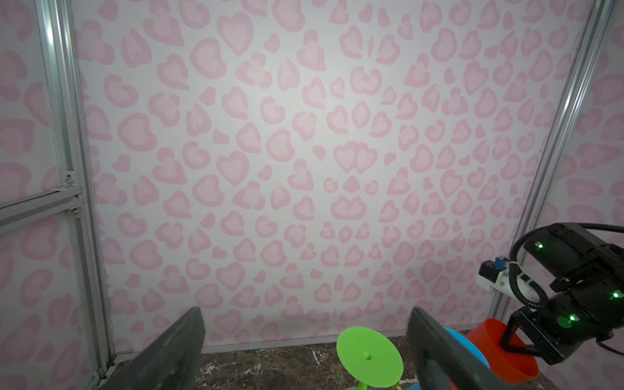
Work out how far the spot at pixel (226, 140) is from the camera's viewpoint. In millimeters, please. I'd estimate 497 millimeters.
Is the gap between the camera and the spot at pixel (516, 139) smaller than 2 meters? yep
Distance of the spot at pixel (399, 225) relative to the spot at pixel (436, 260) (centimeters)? Best guess: 18.5 centimeters.
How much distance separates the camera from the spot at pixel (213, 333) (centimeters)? 59.6 centimeters from the camera.
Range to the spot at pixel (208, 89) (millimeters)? Somewhere near 467 millimeters.
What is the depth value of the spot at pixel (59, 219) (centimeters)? 42.3 centimeters.
